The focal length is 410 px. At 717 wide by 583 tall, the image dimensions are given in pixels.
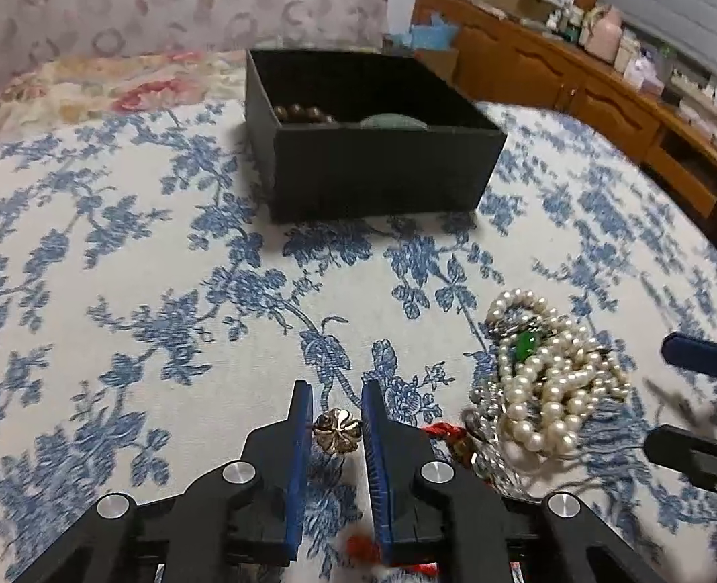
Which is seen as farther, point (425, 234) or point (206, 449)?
point (425, 234)

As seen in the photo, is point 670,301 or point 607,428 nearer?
point 607,428

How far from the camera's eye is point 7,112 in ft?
2.33

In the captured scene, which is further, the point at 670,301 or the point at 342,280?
the point at 670,301

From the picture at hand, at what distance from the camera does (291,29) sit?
175.6cm

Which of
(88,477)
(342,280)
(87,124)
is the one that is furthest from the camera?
(87,124)

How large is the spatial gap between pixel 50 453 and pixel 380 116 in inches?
10.53

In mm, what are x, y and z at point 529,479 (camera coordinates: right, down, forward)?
(68, 73, 140)

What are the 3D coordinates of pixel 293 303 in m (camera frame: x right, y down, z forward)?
(-0.028, 0.005, 0.178)

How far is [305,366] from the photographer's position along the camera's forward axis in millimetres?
159

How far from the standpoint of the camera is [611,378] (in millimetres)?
179

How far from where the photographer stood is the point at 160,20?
1452mm

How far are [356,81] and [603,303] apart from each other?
0.23 m

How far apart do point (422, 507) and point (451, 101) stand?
24.7cm

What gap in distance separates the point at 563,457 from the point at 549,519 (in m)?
0.08

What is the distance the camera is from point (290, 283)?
0.18 m

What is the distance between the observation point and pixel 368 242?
21.3 centimetres

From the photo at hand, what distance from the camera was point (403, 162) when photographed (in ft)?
0.66

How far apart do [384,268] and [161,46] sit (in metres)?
2.01

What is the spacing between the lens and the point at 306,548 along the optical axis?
0.372 feet

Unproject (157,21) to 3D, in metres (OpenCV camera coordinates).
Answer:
(-0.915, -1.256, 1.448)

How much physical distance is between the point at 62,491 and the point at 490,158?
0.26 m

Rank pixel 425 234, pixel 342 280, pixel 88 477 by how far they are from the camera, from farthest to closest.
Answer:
pixel 425 234 > pixel 342 280 > pixel 88 477
